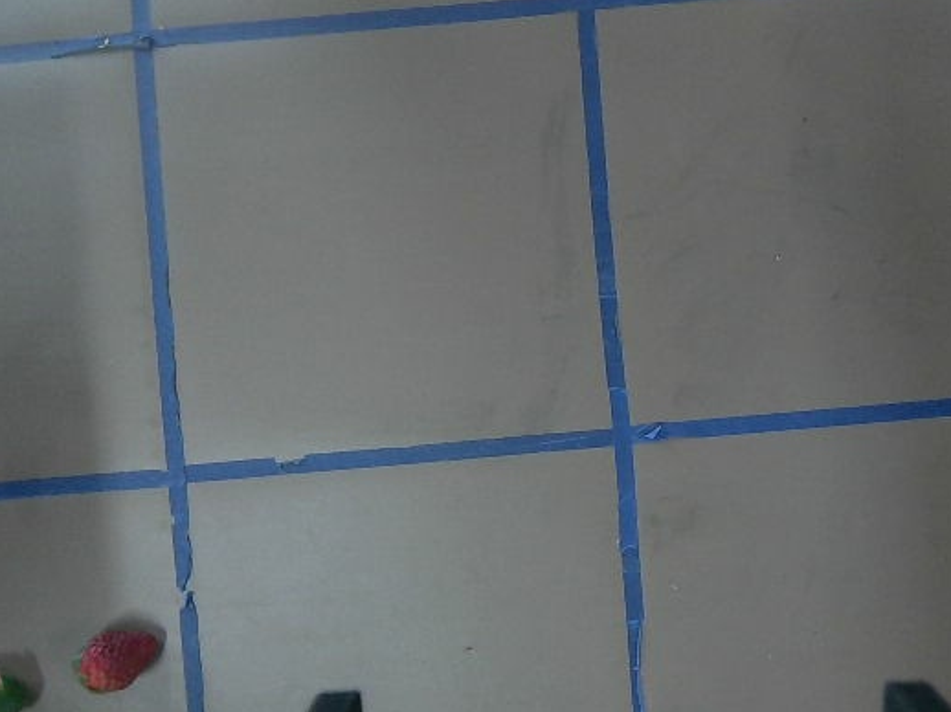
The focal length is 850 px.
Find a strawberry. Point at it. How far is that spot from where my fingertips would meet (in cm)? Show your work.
Where the fingertips would meet: at (618, 706), depth ≈ 16.0 cm
Strawberry: at (116, 654), depth ≈ 44.0 cm
Forward = object depth - fingertip depth = 44.0 - 16.0 = 28.0 cm
Right of the fingertips ≈ -23.8 cm
Down from the fingertips ≈ 7.4 cm
Straight-line distance = √(forward² + right² + down²) = √(28.0² + (-23.8)² + 7.4²) = 37.5 cm
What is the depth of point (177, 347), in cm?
46.1
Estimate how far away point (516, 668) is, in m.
0.465
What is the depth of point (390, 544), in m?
0.464
